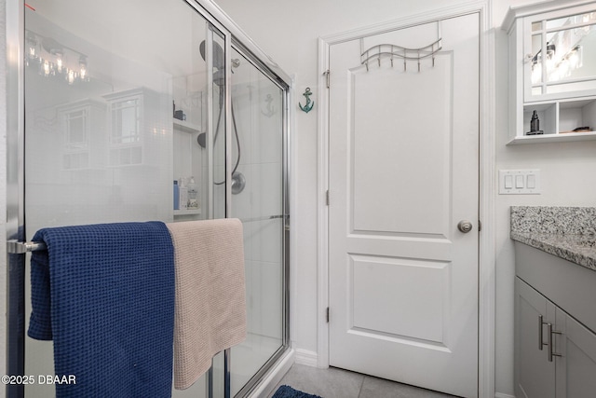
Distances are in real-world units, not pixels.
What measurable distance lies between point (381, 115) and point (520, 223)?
86 centimetres

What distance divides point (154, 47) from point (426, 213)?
4.73 ft

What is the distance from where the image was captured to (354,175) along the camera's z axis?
5.45ft

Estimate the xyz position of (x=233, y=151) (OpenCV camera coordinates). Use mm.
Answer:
(-299, -219, 1316)

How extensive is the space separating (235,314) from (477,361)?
1.27 meters

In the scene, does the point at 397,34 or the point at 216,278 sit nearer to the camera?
the point at 216,278

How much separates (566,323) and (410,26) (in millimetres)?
1503

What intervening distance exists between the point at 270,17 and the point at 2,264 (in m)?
1.90

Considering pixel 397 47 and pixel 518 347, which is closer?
pixel 518 347

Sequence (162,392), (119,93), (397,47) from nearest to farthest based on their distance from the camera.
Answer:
(162,392) < (119,93) < (397,47)

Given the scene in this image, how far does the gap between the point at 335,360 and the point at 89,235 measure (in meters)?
1.58

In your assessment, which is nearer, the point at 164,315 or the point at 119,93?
the point at 164,315

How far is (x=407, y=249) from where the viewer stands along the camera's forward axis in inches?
61.1

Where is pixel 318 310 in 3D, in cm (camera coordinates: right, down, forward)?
(12, 68, 175)

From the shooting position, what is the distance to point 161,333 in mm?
710

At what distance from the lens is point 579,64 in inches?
47.6

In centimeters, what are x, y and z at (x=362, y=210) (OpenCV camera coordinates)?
(37, 6, 164)

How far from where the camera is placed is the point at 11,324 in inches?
22.7

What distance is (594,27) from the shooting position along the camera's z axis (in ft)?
3.90

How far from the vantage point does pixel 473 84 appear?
1.44 metres

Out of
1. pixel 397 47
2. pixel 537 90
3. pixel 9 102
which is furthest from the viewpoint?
pixel 397 47

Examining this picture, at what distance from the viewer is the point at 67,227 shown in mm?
579

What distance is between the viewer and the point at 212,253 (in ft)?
3.06
